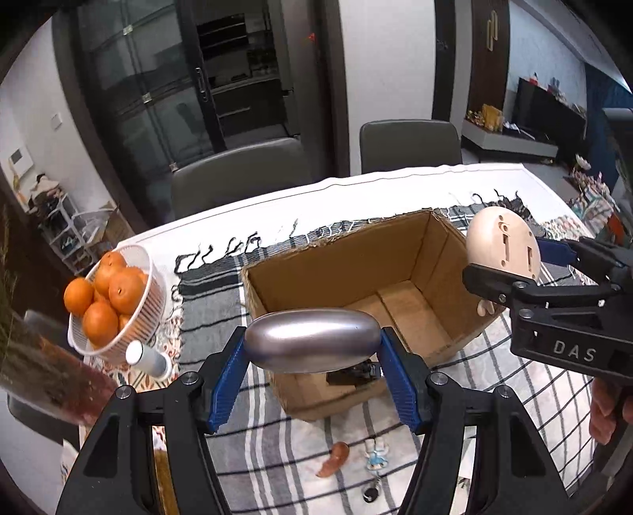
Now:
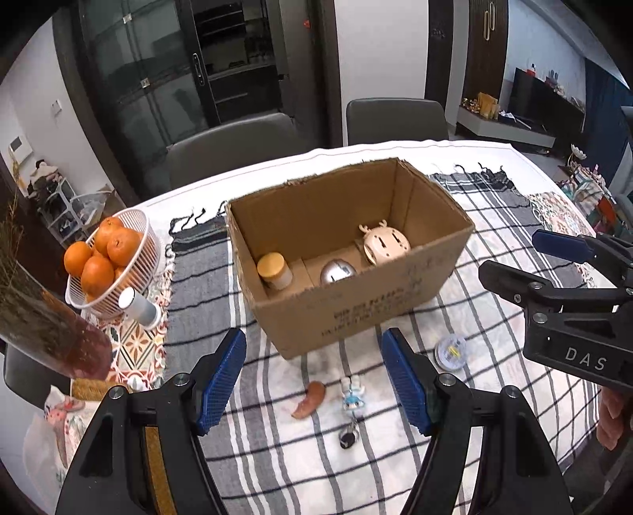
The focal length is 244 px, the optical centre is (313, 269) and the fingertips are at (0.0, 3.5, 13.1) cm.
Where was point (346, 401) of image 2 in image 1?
[371, 462]
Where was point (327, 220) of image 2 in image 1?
[351, 276]
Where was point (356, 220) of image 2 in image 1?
[380, 271]
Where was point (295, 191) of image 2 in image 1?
[319, 251]
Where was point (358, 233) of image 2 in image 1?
[381, 283]
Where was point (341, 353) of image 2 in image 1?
[365, 414]
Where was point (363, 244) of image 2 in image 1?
[387, 296]
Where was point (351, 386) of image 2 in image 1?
[375, 447]
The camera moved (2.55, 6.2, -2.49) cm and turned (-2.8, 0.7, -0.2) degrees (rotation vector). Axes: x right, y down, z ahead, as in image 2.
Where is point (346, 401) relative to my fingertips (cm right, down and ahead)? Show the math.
In image 1: (371, 462)
Lens distortion: too large to triangulate
Depth by eye: about 24.3 cm
Right of the camera: about 3.7 cm
Down from the camera: about 14.8 cm
From the fingertips = (right, down, depth) - fingertips = (3.7, 14.8, 24.3) - (0.0, 3.5, 13.1) = (3.7, 11.3, 11.2) cm
Between the fingers? no
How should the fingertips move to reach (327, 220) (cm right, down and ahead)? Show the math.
In image 1: (351, 276)
Lens distortion: small
Without the rotation = (351, 276) rotated by (2.8, -0.7, 0.2) degrees = (348, 264)
Parallax in y = 264 - 220 = 44 px
Pixels from centre = 264 - 269 = -5 px
Depth = (focal length * move down - pixels from centre * move ahead) / parallax = (244 * 6.2 - (-5) * (-2.49)) / 44 = (1512.8 - 12.45) / 44 = 1500.35 / 44 = 34.1 cm
Right of the camera = (x - centre x) * depth / focal length = (327 - 313) * 34.1 / 244 = 2.0 cm
Down from the camera = (y - centre y) * depth / focal length = (220 - 269) * 34.1 / 244 = -6.8 cm
From the fingertips = (right, down, depth) - fingertips = (2.0, -6.8, 34.1) - (0.0, 3.5, 13.1) = (2.0, -10.3, 21.0) cm
Between the fingers? no
